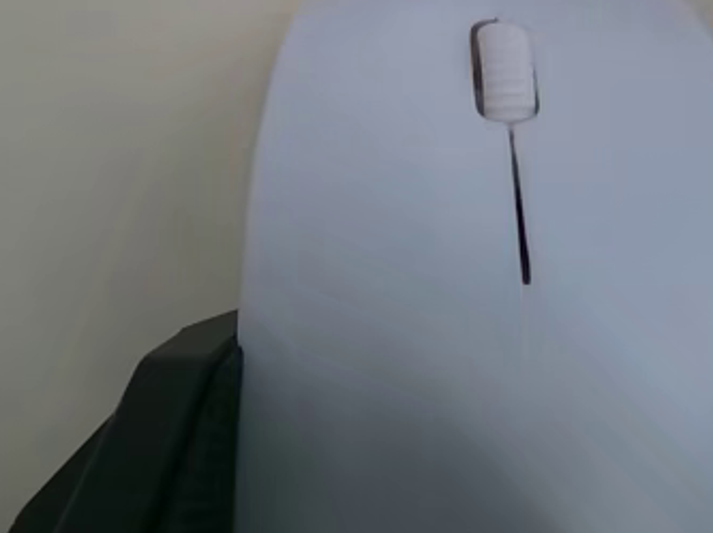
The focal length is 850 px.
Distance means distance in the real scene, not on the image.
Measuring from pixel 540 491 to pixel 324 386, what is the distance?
2.1 cm

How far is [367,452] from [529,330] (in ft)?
0.06

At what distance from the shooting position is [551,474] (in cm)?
7.1

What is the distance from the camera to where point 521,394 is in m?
0.07

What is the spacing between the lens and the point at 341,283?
0.266 ft

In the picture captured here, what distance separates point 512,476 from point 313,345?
22 mm

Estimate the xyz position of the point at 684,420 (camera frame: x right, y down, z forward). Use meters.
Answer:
(0.029, 0.014, 0.073)

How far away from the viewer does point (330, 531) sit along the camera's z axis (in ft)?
0.24

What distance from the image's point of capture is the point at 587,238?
0.08 metres

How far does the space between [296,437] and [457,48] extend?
0.05 meters

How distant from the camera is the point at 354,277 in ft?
0.27

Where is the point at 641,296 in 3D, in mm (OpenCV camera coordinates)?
(27, 3, 78)

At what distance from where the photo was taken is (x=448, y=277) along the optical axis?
0.260 ft

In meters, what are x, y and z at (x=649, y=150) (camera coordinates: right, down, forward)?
(0.031, -0.012, 0.087)

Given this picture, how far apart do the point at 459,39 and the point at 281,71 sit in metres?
0.02

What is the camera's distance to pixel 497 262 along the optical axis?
0.260 ft

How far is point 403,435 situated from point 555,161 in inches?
1.27

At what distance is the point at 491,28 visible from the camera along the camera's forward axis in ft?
0.31
